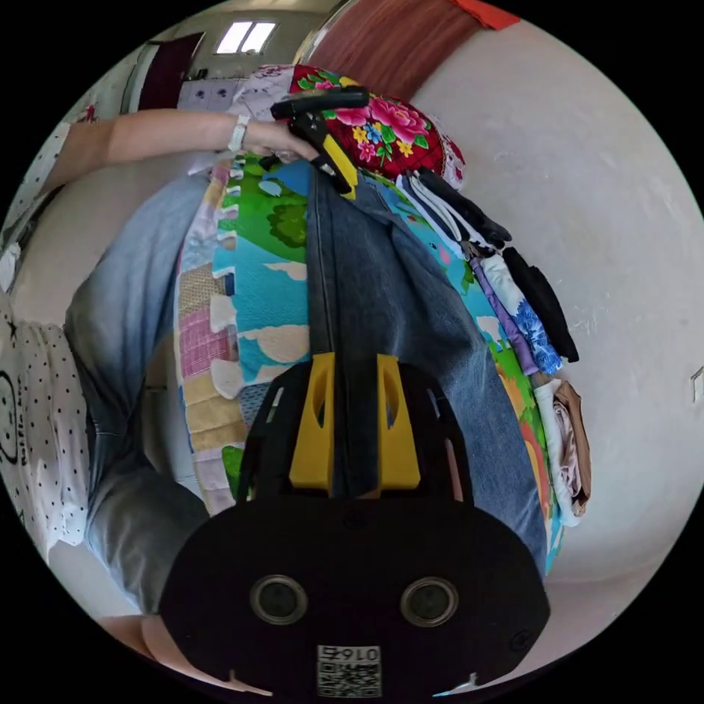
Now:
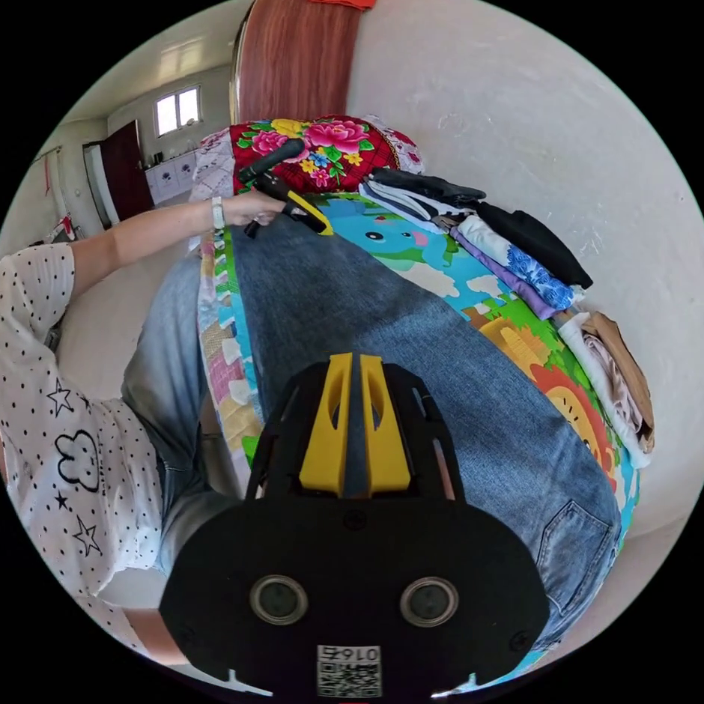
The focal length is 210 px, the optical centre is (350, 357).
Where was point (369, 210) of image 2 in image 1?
[402, 205]
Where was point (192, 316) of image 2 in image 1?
[175, 247]
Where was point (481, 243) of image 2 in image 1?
[498, 285]
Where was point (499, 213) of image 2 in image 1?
[522, 263]
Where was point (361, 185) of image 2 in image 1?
[400, 176]
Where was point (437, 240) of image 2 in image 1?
[458, 263]
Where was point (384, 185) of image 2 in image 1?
[427, 188]
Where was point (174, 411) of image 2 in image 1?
[119, 359]
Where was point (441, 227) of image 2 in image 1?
[465, 253]
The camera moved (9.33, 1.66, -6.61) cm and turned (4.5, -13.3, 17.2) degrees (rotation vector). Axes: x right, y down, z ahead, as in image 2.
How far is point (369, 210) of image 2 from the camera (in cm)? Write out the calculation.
Same point in image 1: (402, 205)
Lens distortion: too large to triangulate
Depth by eye ~ 68.3 cm
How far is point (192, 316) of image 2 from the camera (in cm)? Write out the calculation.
Same point in image 1: (175, 247)
Lens distortion: too large to triangulate
Depth by eye ~ 44.7 cm
